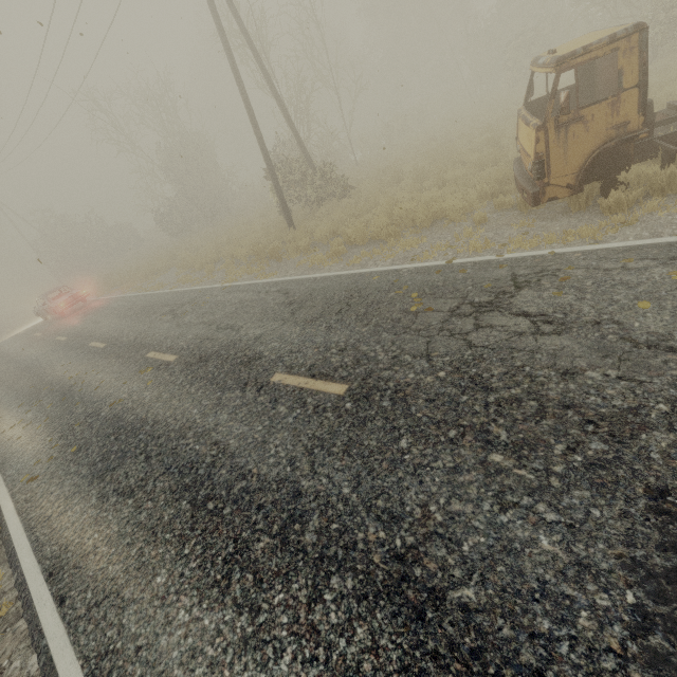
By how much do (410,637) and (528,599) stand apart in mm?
813

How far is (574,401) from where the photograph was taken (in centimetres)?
312

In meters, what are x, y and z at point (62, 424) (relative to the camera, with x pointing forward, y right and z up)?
(7.36, -5.99, -1.87)

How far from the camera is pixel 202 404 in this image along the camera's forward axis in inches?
223

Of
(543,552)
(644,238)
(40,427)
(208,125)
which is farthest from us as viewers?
(208,125)

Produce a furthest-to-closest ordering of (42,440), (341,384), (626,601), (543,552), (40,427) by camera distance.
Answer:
(40,427) → (42,440) → (341,384) → (543,552) → (626,601)

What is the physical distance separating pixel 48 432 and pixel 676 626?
989 centimetres

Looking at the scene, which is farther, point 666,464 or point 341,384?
point 341,384

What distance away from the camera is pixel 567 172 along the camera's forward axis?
6.13 metres

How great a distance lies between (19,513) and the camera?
542 cm

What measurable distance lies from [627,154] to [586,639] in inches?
294

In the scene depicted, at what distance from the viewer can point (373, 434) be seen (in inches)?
147

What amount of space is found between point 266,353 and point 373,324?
208 centimetres

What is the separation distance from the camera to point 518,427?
3.13 metres

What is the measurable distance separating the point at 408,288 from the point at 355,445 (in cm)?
345

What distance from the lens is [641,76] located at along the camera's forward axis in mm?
5156

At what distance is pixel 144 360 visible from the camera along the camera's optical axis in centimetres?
842

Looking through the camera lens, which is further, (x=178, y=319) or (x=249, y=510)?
(x=178, y=319)

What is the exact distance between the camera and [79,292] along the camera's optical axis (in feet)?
62.8

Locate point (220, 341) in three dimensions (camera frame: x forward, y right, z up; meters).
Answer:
(7.52, -2.62, -0.06)

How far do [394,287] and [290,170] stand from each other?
41.9ft

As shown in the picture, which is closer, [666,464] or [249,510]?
[666,464]

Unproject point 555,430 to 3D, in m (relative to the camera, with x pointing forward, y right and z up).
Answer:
(2.98, 1.91, -0.80)
